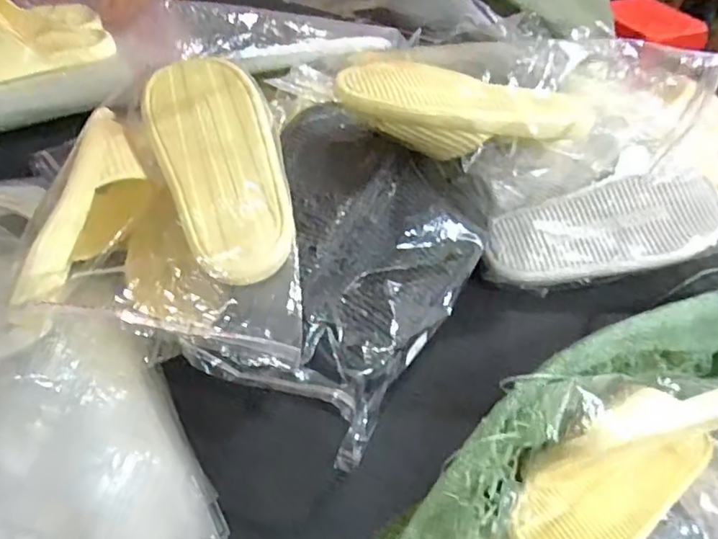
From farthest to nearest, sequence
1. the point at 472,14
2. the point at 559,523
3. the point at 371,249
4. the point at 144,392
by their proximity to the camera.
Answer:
the point at 472,14 → the point at 559,523 → the point at 371,249 → the point at 144,392

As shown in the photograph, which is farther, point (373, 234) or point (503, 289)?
point (503, 289)

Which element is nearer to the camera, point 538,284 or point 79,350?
point 79,350

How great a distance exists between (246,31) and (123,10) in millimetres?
374

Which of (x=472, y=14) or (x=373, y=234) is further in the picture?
(x=472, y=14)

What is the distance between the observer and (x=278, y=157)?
490mm

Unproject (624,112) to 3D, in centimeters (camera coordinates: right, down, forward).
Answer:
(31.5, -18.8, 70.7)

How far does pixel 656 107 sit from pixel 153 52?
28.01 inches

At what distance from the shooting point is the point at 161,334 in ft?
1.402

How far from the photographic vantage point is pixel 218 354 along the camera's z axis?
426 millimetres

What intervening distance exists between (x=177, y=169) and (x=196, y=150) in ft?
0.081

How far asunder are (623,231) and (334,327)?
0.342 m

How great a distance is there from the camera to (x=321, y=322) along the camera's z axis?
461 millimetres

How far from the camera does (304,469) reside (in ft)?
1.505

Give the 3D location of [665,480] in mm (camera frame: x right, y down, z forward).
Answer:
(311, 216, 606)

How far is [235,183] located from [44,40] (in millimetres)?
480

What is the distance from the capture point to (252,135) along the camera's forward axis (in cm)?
49.5

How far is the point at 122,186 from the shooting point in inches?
19.32

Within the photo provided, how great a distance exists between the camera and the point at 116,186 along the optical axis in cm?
48.6

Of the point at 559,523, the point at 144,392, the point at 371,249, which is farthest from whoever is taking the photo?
the point at 559,523

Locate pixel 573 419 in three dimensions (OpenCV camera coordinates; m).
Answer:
(0.189, 0.133, 0.521)

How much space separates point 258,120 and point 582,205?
356 millimetres

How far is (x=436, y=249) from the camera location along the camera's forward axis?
0.556 meters
